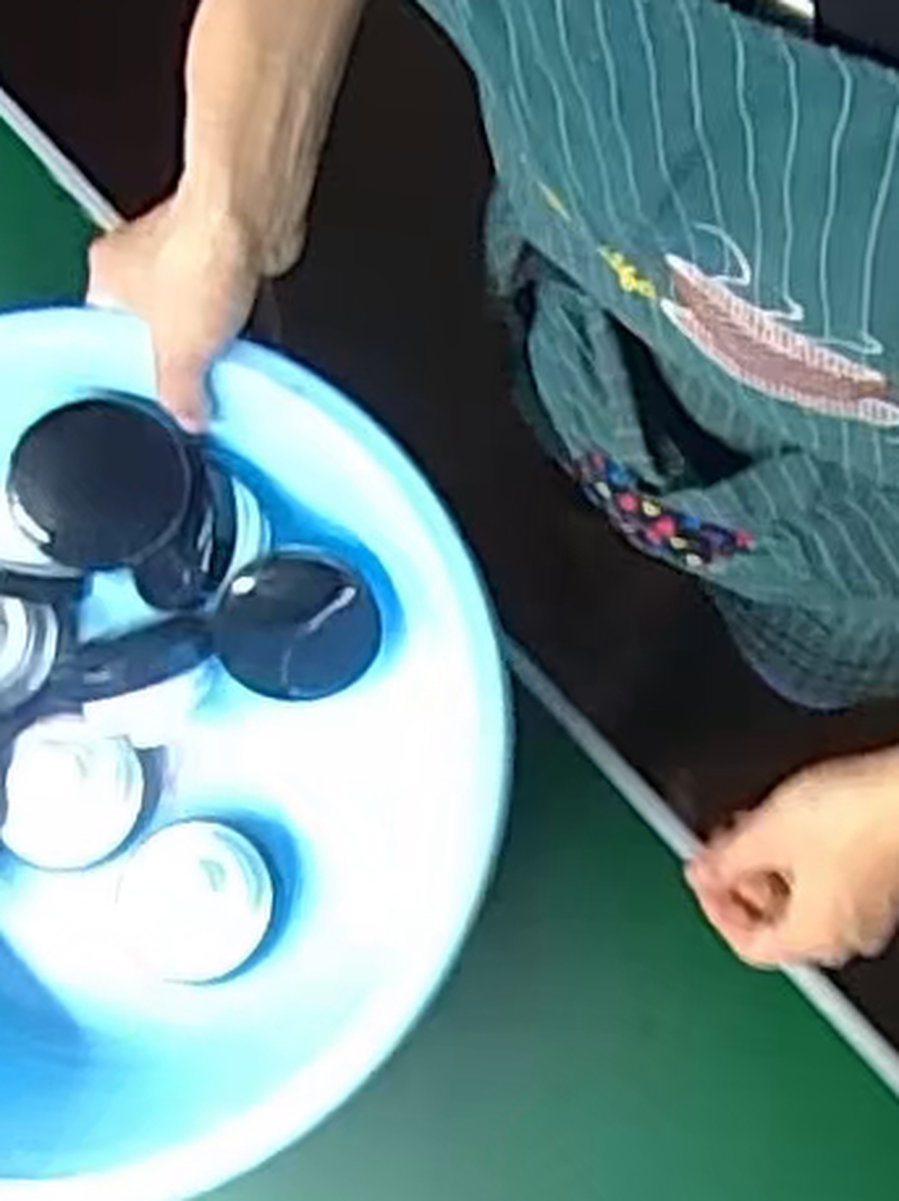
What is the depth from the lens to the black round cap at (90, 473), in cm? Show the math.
Edge pixels: (5, 483), (196, 483)
Physical size parallel to the image plane ≈ 8.7 cm
Apparent size = 196 − 5 = 191 px
Focal length ≈ 1480 px
Depth = focal length × physical size ÷ apparent size = 1480 × 8.7 ÷ 191 = 67.4 cm
